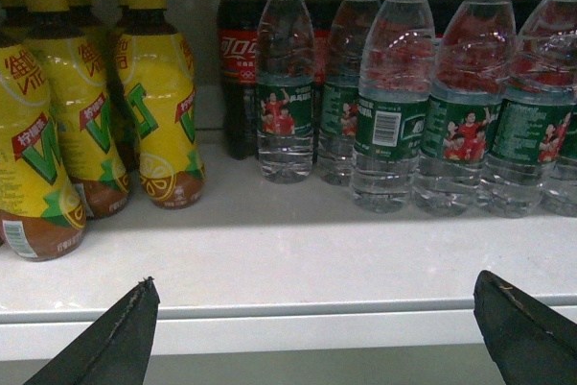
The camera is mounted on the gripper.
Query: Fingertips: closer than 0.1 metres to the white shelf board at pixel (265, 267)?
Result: No.
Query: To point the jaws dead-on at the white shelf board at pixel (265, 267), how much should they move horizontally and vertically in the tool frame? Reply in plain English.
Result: The alignment correction needed for the white shelf board at pixel (265, 267) in gripper coordinates is 0.019 metres to the left and 0.133 metres down.
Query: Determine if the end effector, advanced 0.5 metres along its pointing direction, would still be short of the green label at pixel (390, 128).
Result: No.
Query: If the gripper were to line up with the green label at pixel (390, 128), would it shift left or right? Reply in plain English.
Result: To line up with the green label at pixel (390, 128), the gripper must shift right.
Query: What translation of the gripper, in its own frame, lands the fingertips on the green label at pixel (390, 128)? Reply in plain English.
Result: The hand-frame displacement from the fingertips to the green label at pixel (390, 128) is 0.093 metres to the right, 0.040 metres down and 0.257 metres forward.
